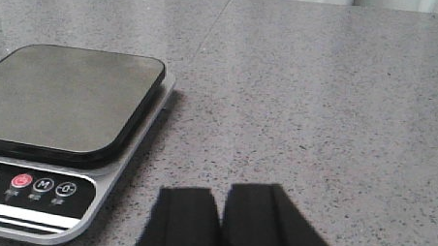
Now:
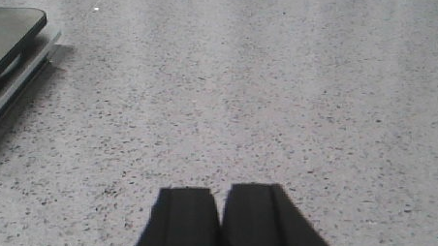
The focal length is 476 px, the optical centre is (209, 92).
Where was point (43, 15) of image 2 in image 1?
[162, 67]
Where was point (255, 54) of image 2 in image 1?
[357, 124]
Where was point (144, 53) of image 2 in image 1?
[248, 109]
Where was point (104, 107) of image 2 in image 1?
[211, 168]
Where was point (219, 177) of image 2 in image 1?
out of view
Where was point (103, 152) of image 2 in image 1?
hidden
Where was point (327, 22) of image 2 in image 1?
[433, 92]
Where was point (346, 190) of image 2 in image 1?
out of view
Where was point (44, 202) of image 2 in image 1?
out of view
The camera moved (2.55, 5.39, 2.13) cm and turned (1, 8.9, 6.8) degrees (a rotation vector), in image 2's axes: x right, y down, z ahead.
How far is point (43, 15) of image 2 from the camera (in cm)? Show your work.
Match in image 1: (162, 67)
Lens distortion: small
With the camera's turn undone = (162, 67) rotated by (-1, -8.9, -6.8) degrees = (84, 85)
Parallax in y = 85 − 15 = 70 px
Pixels from centre = 85 − 92 = -7 px
Depth = (focal length × move down − pixels from centre × move ahead) ÷ parallax = (476 × 5.39 − (-7) × 2.13) ÷ 70 = (2565.64 − (-14.91)) ÷ 70 = 2580.55 ÷ 70 = 36.9 cm
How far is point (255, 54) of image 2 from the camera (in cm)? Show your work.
Match in image 1: (357, 124)
Lens distortion: small
With the camera's turn undone = (357, 124) rotated by (-1, -8.9, -6.8) degrees = (282, 118)
Parallax in y = 118 − 54 = 64 px
Pixels from centre = 118 − 92 = 26 px
Depth = (focal length × move down − pixels from centre × move ahead) ÷ parallax = (476 × 5.39 − 26 × 2.13) ÷ 64 = (2565.64 − 55.38) ÷ 64 = 2510.26 ÷ 64 = 39.2 cm
